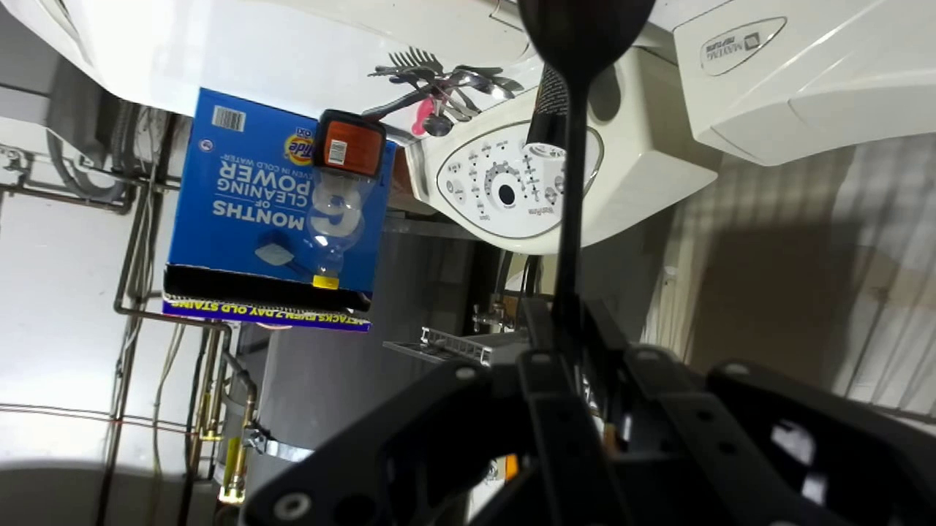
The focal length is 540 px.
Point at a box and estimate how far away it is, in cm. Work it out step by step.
Location: (251, 253)
Endpoints: (262, 320), (295, 115)
Span in the image = sqrt((295 - 262)^2 + (320 - 115)^2) = 208 px
Physical span: about 30.8 cm
Distance = focal length * physical span / span in the image = 540 * 30.8 / 208 = 80.0 cm
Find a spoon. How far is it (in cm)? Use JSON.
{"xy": [583, 31], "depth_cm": 16.0}
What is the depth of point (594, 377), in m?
0.146
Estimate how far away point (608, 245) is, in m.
1.030
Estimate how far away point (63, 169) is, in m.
1.882
